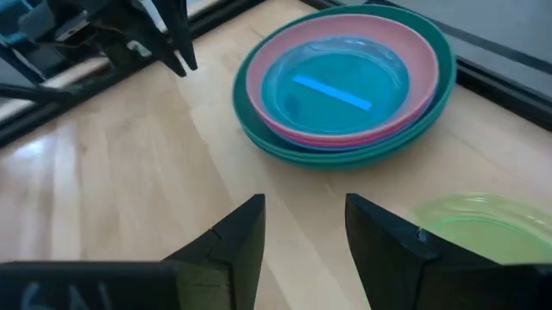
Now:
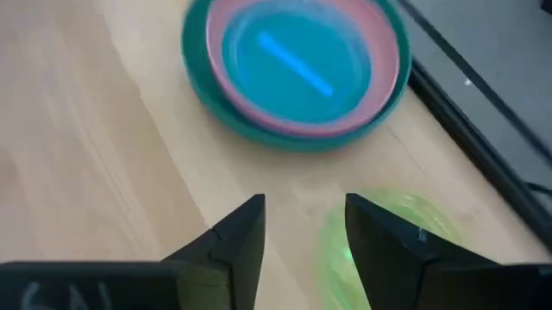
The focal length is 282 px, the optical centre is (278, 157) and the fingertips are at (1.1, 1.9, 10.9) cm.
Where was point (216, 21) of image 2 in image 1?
[256, 71]
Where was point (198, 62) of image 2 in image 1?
[245, 110]
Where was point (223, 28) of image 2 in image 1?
[262, 76]
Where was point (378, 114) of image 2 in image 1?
[426, 110]
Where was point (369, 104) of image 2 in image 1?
[412, 101]
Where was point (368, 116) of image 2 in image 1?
[413, 111]
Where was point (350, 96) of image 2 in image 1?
[392, 102]
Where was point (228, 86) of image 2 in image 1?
[265, 116]
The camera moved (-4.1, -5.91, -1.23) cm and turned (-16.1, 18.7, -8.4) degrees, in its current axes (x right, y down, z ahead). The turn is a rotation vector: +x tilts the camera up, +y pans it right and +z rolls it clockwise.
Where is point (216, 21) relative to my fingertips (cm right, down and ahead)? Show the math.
Same point in image 1: (256, 71)
Lens distortion: small
Corrected for the turn = (256, 71) rotated by (16.1, -18.7, 8.4) degrees = (169, -50)
Disparity in y = -50 − 21 = -71 px
Pixels from centre = -50 − 157 = -207 px
Depth = (focal length × move down − pixels from centre × move ahead) / disparity = (282 × (-5.91) − (-207) × (-1.23)) / (-71) = (-1666.62 − 254.61) / (-71) = -1921.23 / (-71) = 27.1 cm
Right of the camera ≈ -5.9 cm
Down from the camera ≈ -13.2 cm
From the fingertips = (right, down, depth) − fingertips = (-5.9, -13.2, 27.1) − (1.1, 1.9, 10.9) = (-7.0, -15.1, 16.2) cm
Would closing now pinch that exact spot? no
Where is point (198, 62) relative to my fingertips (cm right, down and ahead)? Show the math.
Same point in image 1: (245, 110)
Lens distortion: small
Corrected for the turn = (245, 110) rotated by (16.1, -18.7, 8.4) degrees = (151, -1)
Disparity in y = -1 − 62 = -63 px
Pixels from centre = -1 − 157 = -158 px
Depth = (focal length × move down − pixels from centre × move ahead) / disparity = (282 × (-5.91) − (-158) × (-1.23)) / (-63) = (-1666.62 − 194.34) / (-63) = -1860.96 / (-63) = 29.5 cm
Right of the camera = (x − centre x) × depth / focal length = (198 − 278) × 29.5 / 282 = -8.4 cm
Down from the camera = (y − centre y) × depth / focal length = (62 − 157) × 29.5 / 282 = -9.9 cm
From the fingertips = (right, down, depth) − fingertips = (-8.4, -9.9, 29.5) − (1.1, 1.9, 10.9) = (-9.5, -11.8, 18.6) cm
Would closing now pinch that exact spot? no
